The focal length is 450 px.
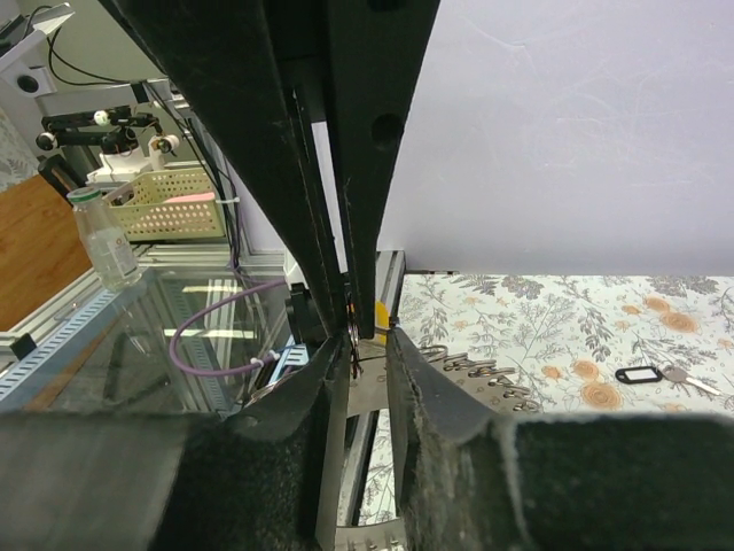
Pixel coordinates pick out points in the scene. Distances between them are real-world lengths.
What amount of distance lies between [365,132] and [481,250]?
673 millimetres

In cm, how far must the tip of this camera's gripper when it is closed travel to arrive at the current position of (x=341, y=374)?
4.4

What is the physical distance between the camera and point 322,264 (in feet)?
0.42

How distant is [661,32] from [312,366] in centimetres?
66.7

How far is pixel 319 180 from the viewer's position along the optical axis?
114 mm

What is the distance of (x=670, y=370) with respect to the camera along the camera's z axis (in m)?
0.49

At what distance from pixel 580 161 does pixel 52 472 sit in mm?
722

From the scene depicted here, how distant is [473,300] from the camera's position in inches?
25.18

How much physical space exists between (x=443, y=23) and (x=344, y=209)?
57.8 centimetres

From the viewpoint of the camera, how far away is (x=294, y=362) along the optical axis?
22.24 inches

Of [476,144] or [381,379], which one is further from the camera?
[476,144]

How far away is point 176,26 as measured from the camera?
0.07 m

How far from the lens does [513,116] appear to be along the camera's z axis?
63.1 cm

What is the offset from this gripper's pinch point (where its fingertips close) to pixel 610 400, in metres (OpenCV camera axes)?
(0.251, 0.106, 0.317)

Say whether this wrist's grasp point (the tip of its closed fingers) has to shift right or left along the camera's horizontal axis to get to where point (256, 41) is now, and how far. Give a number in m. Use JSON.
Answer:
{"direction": "left", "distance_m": 0.019}

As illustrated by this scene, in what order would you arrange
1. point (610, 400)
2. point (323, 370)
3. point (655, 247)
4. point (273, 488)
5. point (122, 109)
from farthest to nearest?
point (122, 109), point (655, 247), point (610, 400), point (323, 370), point (273, 488)

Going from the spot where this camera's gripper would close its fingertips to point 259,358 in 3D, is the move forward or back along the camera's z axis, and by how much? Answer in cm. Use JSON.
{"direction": "forward", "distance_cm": 43.3}

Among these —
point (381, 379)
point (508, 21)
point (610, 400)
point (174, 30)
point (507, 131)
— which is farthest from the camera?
point (507, 131)

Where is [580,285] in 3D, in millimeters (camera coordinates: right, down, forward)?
(302, 7, 645)

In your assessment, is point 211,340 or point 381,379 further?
point 211,340

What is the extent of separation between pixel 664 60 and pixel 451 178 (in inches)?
12.09

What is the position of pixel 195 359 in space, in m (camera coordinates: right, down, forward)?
(-0.235, 0.106, 0.599)

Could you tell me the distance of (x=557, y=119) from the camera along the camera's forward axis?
0.62m

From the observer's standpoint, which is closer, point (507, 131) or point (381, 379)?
point (381, 379)

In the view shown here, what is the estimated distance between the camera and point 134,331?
2.237 ft

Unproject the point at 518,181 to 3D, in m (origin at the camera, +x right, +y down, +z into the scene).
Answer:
(0.224, -0.150, 0.679)

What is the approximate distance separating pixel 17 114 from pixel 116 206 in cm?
154.7
